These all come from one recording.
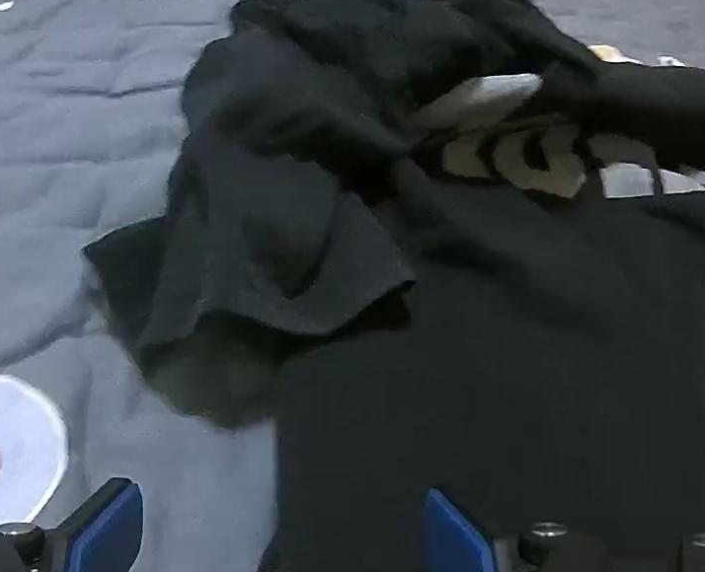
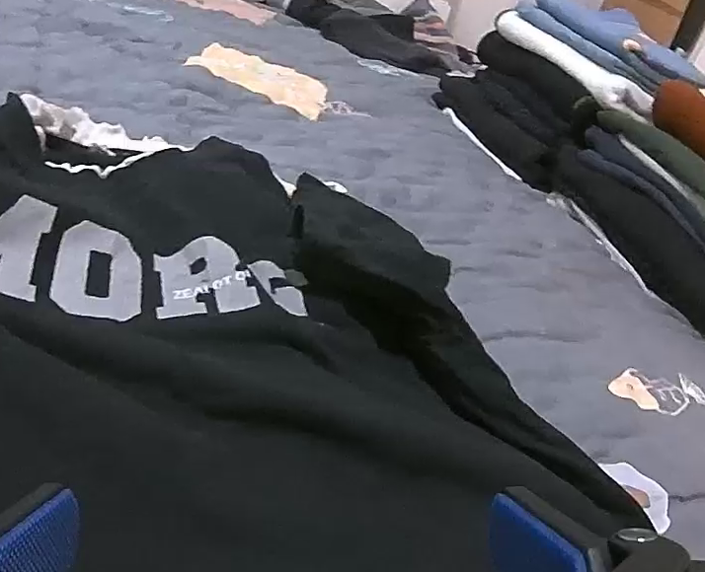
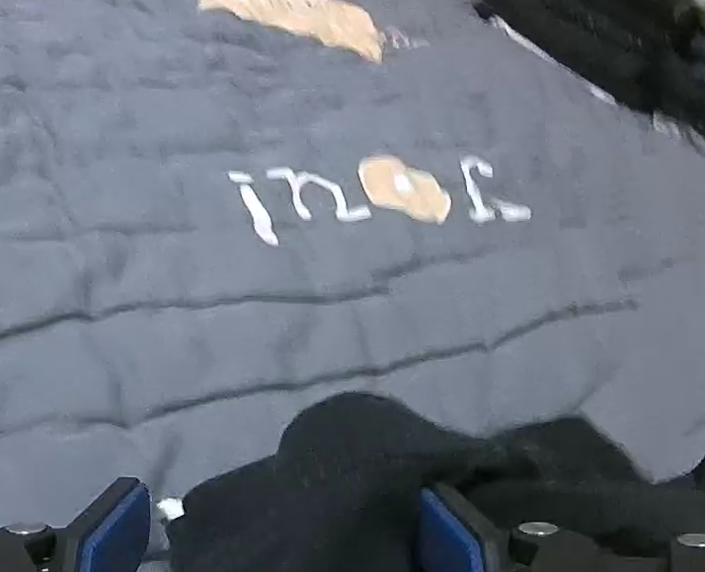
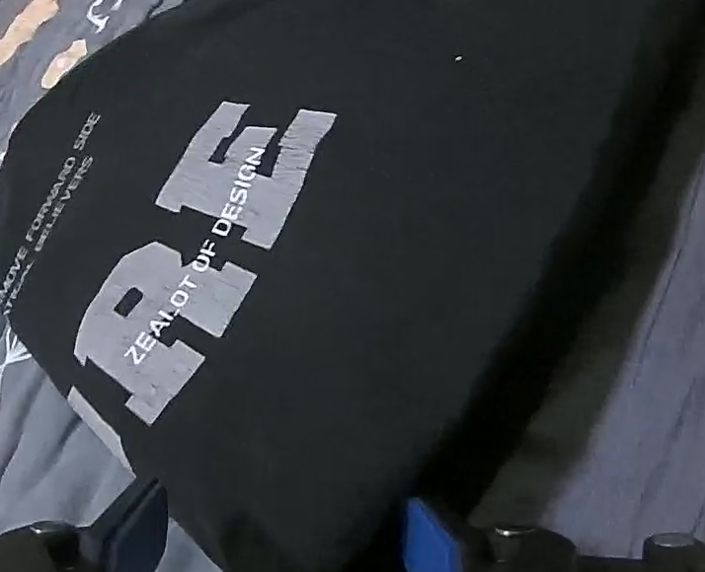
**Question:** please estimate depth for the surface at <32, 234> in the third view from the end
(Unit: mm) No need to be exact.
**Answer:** The range from the camera to the surface at <32, 234> in the third view from the end is 418 millimetres.

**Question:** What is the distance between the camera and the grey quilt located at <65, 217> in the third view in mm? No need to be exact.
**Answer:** The grey quilt located at <65, 217> in the third view is at a depth of 317 millimetres.

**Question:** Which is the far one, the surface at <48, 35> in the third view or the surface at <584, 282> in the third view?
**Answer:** Given the surface at <48, 35> in the third view and the surface at <584, 282> in the third view, the farther one from the lens is the surface at <48, 35> in the third view.

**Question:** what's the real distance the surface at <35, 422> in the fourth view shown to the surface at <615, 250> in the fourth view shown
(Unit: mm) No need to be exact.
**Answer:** Between the surface at <35, 422> in the fourth view shown and the surface at <615, 250> in the fourth view shown, the distance is 255 millimetres.

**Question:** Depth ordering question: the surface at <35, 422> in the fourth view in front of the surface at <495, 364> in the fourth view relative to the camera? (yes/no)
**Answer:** no

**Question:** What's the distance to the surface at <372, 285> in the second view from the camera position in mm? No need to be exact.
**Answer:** The surface at <372, 285> in the second view has a depth from the camera of 458 millimetres.

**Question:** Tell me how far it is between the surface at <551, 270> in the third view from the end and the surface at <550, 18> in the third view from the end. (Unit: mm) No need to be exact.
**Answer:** Between the surface at <551, 270> in the third view from the end and the surface at <550, 18> in the third view from the end, the distance is 527 millimetres.

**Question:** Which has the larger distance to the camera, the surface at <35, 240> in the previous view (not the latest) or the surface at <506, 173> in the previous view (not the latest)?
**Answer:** Checking the surface at <35, 240> in the previous view (not the latest) against the surface at <506, 173> in the previous view (not the latest), the farther from the camera turns out to be the surface at <506, 173> in the previous view (not the latest).

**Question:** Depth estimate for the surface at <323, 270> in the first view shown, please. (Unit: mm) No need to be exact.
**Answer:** Looking through the camera, the surface at <323, 270> in the first view shown is about 243 millimetres away.

